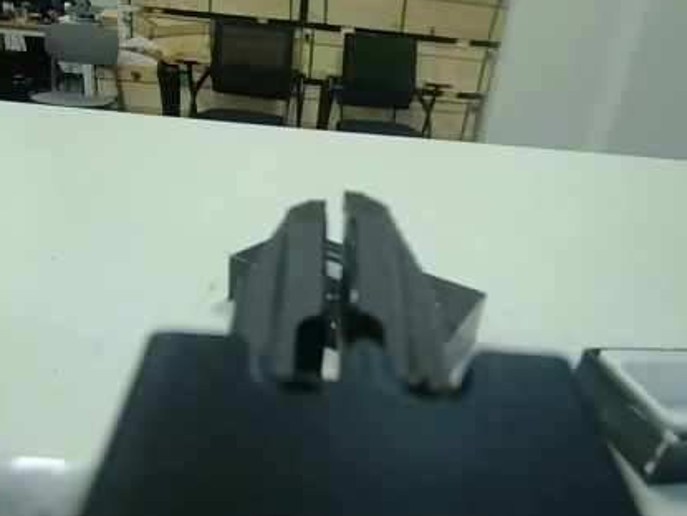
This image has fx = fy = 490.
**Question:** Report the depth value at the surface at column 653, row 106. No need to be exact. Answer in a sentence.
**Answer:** The distance from the camera to the surface at column 653, row 106 comes out to 2.5 m.

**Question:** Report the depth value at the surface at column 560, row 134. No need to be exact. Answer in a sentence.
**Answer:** The distance from the camera to the surface at column 560, row 134 comes out to 2.6 m.

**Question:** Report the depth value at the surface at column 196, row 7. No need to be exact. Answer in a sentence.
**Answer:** The distance from the camera to the surface at column 196, row 7 comes out to 2.4 m.

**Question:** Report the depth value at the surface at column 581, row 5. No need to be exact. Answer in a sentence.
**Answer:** The distance from the camera to the surface at column 581, row 5 comes out to 2.3 m.

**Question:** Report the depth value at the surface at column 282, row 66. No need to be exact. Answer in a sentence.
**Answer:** The distance from the camera to the surface at column 282, row 66 comes out to 2.4 m.

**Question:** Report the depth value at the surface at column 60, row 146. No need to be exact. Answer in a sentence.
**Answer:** The distance from the camera to the surface at column 60, row 146 comes out to 0.5 m.

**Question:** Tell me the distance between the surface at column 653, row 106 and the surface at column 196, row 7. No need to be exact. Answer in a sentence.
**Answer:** The segment joining the surface at column 653, row 106 and the surface at column 196, row 7 has a length of 2.4 m.

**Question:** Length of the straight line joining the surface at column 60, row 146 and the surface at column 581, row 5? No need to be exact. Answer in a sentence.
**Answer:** Taking depth into account, the surface at column 60, row 146 and the surface at column 581, row 5 are 2.6 m apart.

